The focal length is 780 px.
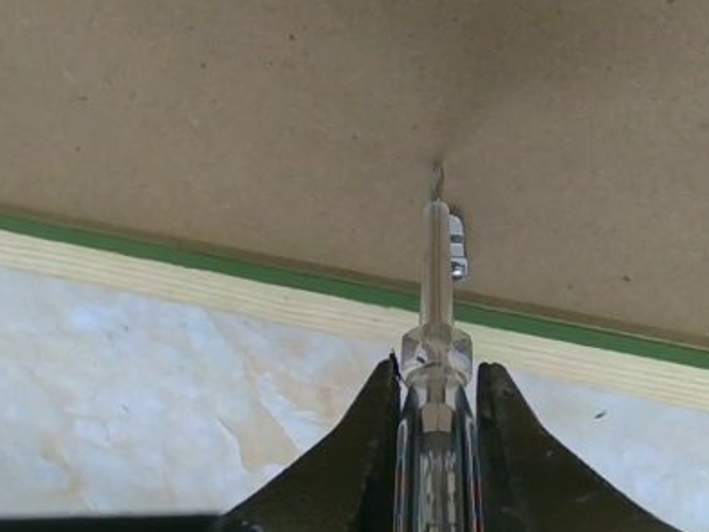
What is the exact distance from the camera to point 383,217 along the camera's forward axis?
0.702ft

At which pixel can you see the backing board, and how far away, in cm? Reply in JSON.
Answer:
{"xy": [388, 13], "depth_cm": 18.1}

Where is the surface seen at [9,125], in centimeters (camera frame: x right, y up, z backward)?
(-9.9, 4.1, -24.0)

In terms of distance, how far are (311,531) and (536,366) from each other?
151mm

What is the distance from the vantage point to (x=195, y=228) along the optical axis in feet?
0.78

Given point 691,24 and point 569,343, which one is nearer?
point 691,24

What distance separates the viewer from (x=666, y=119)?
172 mm

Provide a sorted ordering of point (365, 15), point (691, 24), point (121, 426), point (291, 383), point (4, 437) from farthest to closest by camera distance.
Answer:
point (4, 437)
point (121, 426)
point (291, 383)
point (365, 15)
point (691, 24)

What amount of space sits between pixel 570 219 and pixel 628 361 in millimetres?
44

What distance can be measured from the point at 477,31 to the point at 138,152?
0.11 m

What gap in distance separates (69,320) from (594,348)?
0.19m

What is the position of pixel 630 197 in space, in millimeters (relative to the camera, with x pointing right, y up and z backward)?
(68, 17, -186)

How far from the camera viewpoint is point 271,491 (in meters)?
0.09

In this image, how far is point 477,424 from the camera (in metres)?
0.12

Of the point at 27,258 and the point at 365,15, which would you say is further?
the point at 27,258

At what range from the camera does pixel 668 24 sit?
0.528ft

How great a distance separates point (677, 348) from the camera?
8.03 inches

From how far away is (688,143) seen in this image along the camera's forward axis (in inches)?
6.84
